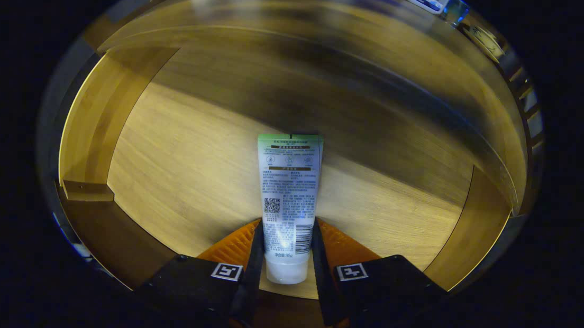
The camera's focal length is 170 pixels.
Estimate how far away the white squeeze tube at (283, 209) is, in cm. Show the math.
Actual span ≈ 4.2 cm
Endpoints: (262, 209), (315, 209)
Span in pixels = 315 - 262 = 53 px
Distance = focal length · actual span / span in pixels = 170 · 4.2 / 53 = 13.5 cm
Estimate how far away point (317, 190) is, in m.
0.134
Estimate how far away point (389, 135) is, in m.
0.152
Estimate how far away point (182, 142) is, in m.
0.148
